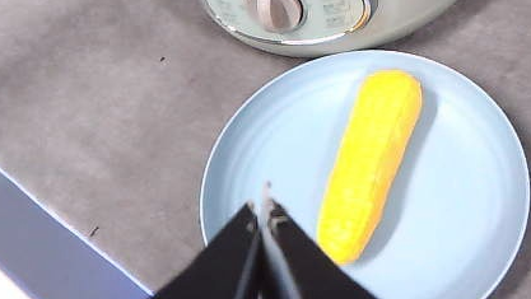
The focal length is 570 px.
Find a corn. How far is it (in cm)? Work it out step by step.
Pixel: (369, 163)
Opposite edges: (336, 155), (393, 176)
Apparent size = √((393 − 336)² + (176 − 155)²) = 61 px
Real size ≈ 3.7 cm
Depth = focal length × real size / apparent size = 570 × 3.7 / 61 = 34.6 cm
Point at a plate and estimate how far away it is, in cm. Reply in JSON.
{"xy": [481, 222], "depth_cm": 33.3}
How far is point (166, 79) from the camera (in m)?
0.483
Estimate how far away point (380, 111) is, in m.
0.357
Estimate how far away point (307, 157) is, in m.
0.394
